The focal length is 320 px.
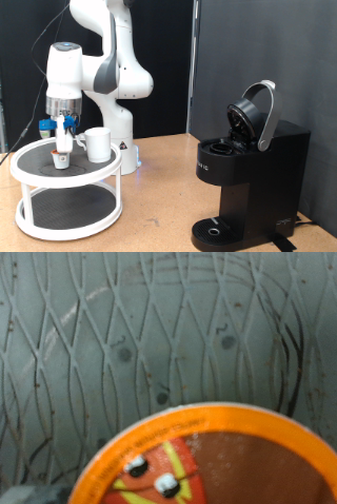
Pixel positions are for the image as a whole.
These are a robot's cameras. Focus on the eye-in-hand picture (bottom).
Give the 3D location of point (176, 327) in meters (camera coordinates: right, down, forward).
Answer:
(0.001, -0.015, 0.093)

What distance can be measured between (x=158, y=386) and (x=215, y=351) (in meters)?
0.020

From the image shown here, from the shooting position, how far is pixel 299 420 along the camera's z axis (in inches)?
3.74

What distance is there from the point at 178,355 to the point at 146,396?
0.62 inches

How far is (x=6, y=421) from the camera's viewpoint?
3.90 inches

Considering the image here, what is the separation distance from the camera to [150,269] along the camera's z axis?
91 millimetres

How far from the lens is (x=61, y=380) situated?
9.6cm

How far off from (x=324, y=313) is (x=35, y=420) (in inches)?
3.53

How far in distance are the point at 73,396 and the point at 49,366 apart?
1.1cm

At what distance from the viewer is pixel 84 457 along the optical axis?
3.92 inches

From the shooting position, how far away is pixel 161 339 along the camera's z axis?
0.307 feet

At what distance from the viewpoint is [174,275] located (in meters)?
0.091

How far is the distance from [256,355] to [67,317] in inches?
2.20

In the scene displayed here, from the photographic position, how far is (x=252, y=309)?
9.1 centimetres

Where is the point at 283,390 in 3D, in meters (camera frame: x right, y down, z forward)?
(0.032, 0.004, 0.094)

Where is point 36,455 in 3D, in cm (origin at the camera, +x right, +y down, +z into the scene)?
(-4.2, 2.4, 10.0)

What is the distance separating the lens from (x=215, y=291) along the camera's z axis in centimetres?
9.1

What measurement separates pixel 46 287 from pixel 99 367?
0.027m
